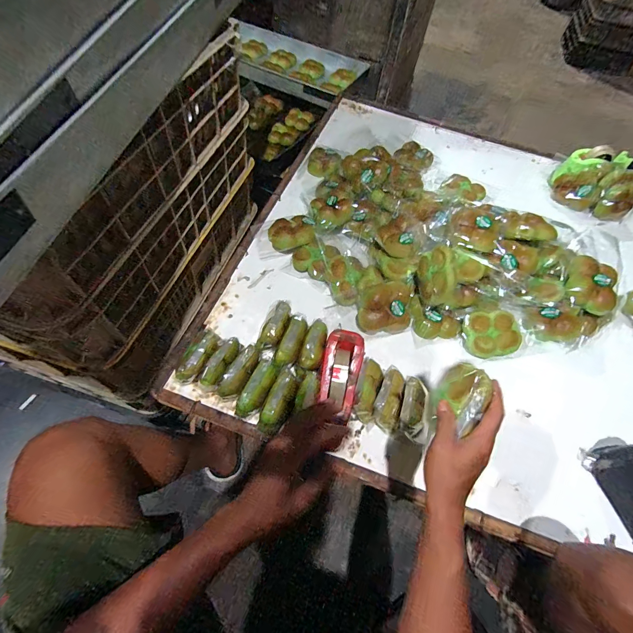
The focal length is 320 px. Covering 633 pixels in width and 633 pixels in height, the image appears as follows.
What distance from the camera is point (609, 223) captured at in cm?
95.9

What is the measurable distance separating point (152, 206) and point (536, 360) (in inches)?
31.54

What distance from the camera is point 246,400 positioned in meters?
0.54

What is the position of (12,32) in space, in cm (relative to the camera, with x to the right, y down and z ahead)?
(-21.3, -19.9, 22.7)

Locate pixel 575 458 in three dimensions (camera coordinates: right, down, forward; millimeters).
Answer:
(491, 269, 615)

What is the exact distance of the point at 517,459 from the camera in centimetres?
61.9

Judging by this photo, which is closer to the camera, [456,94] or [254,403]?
[254,403]

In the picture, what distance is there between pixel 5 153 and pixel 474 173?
46.09 inches

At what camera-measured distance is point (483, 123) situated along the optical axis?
186.5 cm

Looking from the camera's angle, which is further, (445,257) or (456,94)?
(456,94)

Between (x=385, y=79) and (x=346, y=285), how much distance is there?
1185 mm

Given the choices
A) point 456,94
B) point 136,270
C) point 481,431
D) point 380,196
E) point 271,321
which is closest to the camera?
point 481,431

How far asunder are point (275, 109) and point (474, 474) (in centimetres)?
155.2

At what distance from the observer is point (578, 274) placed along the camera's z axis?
0.71 meters

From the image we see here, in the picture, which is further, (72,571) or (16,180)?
(72,571)

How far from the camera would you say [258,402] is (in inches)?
21.61

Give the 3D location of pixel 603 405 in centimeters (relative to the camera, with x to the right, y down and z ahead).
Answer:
(60.5, 18.8, 68.4)

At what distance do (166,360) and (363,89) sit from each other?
4.724 ft

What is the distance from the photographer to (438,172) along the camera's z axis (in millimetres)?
1041

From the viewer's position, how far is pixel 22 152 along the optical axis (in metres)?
0.24

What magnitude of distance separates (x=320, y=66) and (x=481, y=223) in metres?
1.25

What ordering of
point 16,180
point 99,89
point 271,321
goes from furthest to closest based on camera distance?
point 271,321 > point 99,89 > point 16,180

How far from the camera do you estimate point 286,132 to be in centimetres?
130.5
